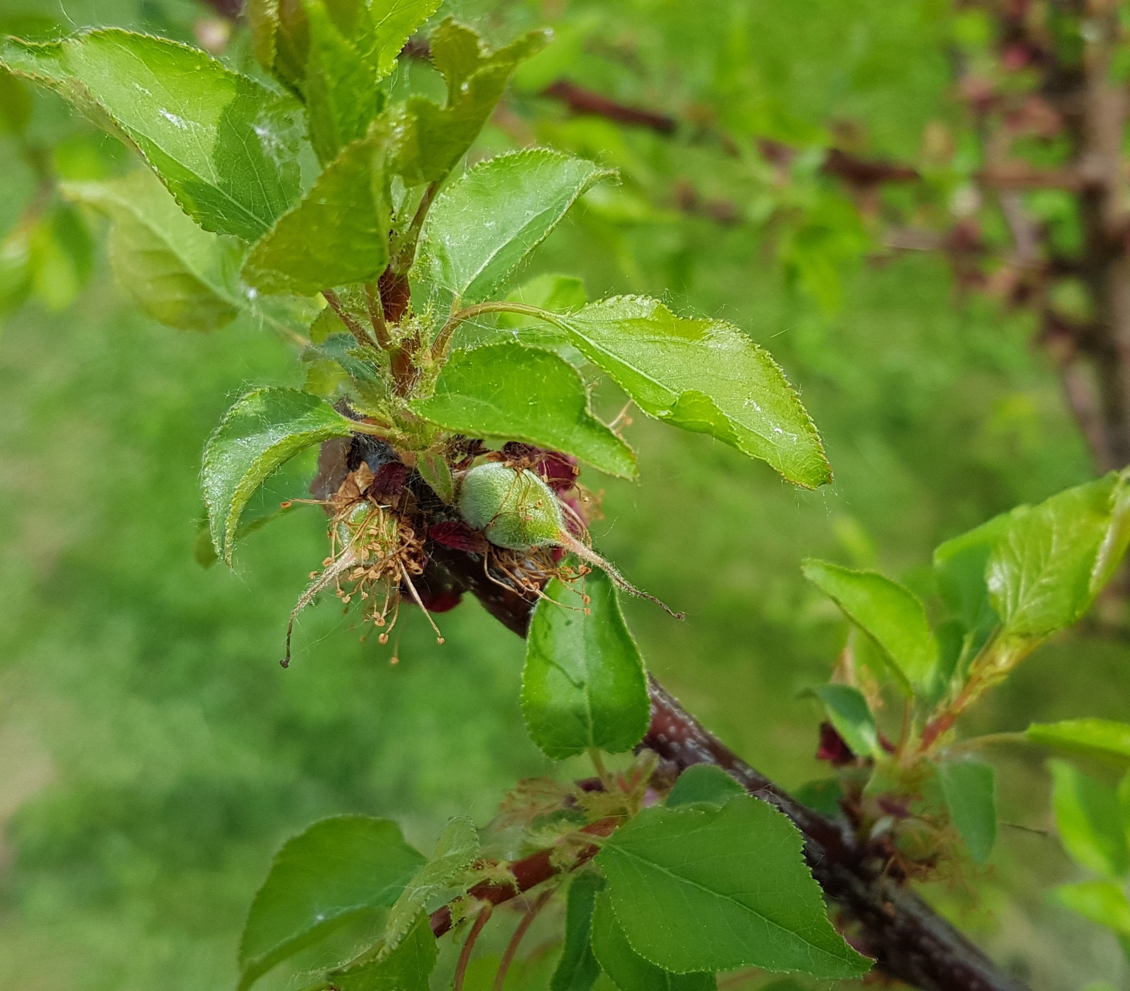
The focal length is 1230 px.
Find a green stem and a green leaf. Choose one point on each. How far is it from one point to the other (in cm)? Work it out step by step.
Green stem: pixel (479, 311), depth ≈ 11.0 cm
Green leaf: pixel (701, 380), depth ≈ 10.2 cm
Gap across the image ≈ 2.0 cm
Depth gap = 11.0 - 10.2 = 0.8 cm
Straight-line distance = √(gap across the image² + depth gap²) = √(2.0² + 0.8²) = 2.2 cm
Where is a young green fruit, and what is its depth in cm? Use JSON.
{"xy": [524, 518], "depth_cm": 11.6}
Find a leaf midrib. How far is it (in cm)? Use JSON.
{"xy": [722, 896], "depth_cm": 11.4}
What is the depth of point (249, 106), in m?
0.102
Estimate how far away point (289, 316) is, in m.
0.142
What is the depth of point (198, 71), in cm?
10.0
